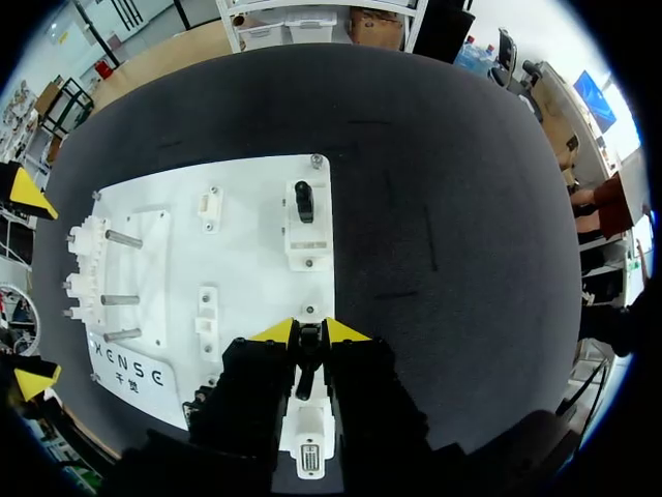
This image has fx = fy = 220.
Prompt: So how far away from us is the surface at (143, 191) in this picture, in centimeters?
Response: 17

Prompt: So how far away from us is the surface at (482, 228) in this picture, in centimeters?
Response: 16

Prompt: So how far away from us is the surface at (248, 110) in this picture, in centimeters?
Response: 19

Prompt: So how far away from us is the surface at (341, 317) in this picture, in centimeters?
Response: 15

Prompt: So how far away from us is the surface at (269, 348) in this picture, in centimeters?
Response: 8

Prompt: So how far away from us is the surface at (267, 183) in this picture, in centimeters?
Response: 17

